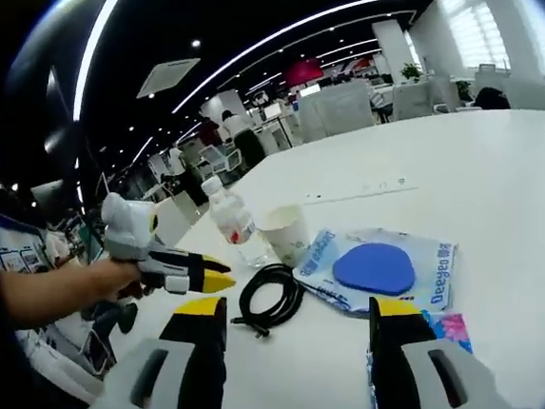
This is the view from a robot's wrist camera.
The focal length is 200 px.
- Pixel (193, 242) — depth? Tell me briefly.
- About 62.4 centimeters.
- Estimate the camera's range to pixel (170, 133). Answer in a sentence.
- It's about 530.5 centimeters away.
- please estimate depth for pixel (328, 178)
Tell me briefly.
- 56.1 centimeters.
- how about pixel (333, 277), is it farther than 50 centimeters from the camera
- no
